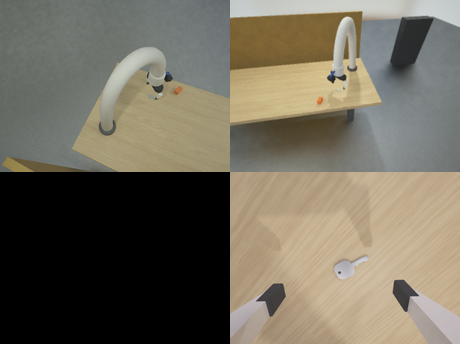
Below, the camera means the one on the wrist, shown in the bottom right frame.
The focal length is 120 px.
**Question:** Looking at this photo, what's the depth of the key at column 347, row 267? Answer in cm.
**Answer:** 15.5 centimetres

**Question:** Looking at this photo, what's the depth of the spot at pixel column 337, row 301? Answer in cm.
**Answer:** 17.4 centimetres

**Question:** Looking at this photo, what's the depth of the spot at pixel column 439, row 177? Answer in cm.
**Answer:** 13.2 centimetres

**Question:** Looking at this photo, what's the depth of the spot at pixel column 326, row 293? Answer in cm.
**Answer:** 16.9 centimetres

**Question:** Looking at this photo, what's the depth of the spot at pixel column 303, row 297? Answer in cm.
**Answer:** 16.9 centimetres

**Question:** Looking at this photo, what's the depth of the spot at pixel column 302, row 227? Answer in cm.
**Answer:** 14.1 centimetres

